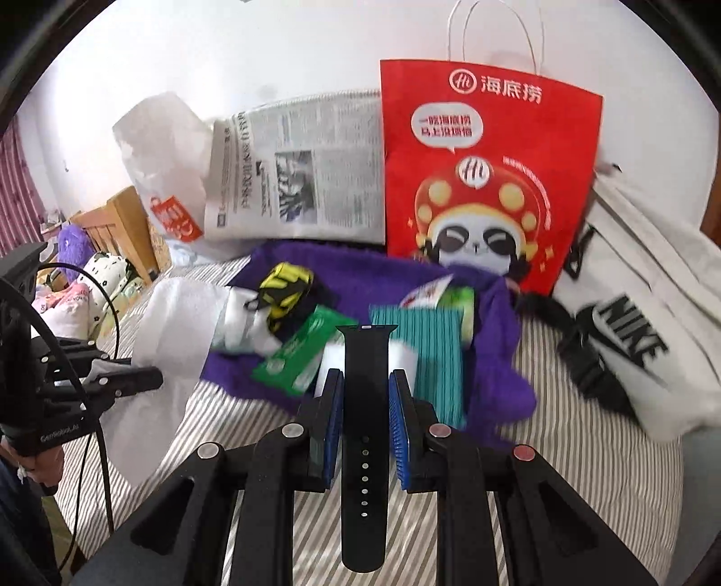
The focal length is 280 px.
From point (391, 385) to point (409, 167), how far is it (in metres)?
0.25

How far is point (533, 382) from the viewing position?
0.25 metres

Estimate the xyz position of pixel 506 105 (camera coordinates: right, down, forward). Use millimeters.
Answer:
(135, -193, 189)

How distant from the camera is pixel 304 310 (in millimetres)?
328

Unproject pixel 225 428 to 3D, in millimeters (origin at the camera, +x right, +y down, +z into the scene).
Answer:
(-141, 123, 234)

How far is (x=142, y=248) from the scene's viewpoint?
704 millimetres

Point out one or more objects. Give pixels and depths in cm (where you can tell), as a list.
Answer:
- green packet [293,361]: 25.2 cm
- black watch strap [365,424]: 11.6 cm
- striped bedcover [563,451]: 18.6 cm
- white Nike bag [640,325]

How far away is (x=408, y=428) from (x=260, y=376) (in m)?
0.19

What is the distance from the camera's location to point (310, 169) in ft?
1.05

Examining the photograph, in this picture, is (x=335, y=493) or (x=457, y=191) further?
(x=457, y=191)

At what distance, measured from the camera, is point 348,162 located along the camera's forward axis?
301 mm

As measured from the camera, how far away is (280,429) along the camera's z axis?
78 mm

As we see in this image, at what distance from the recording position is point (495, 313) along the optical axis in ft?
0.89

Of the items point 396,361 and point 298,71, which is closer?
point 396,361

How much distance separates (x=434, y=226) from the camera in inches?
12.16

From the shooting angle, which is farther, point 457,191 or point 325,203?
point 325,203

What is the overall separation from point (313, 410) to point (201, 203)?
0.39 m

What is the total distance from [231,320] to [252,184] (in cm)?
21.4
